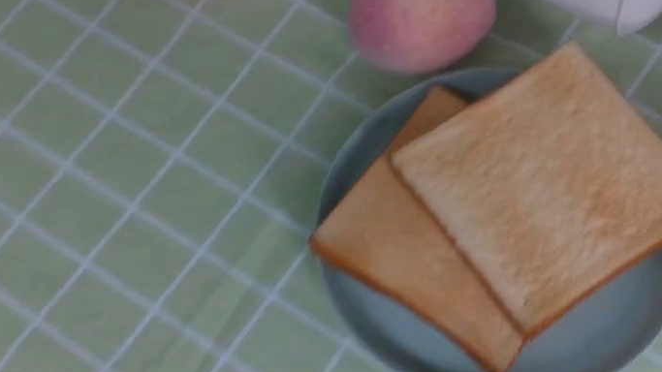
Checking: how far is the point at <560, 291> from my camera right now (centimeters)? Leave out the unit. 39.9
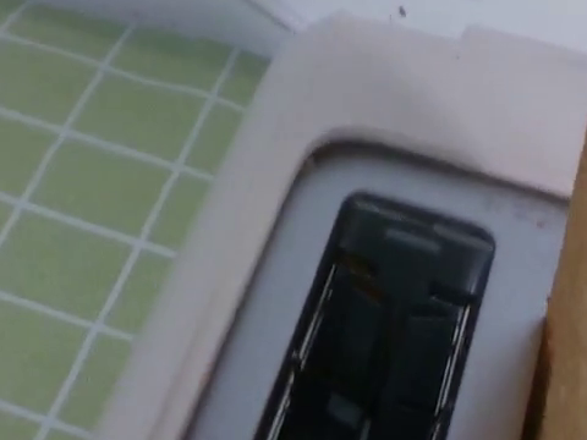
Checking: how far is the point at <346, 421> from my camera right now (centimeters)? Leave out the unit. 19.7
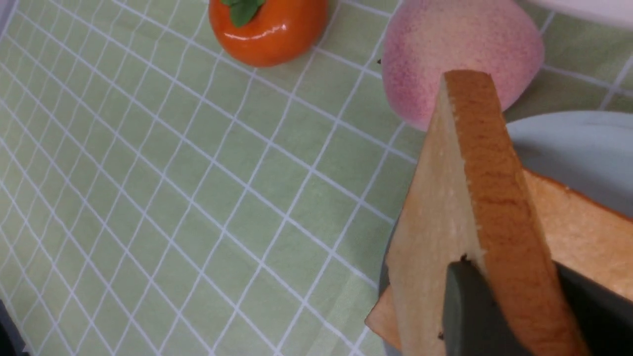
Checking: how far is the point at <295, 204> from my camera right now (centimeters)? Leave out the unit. 33.7
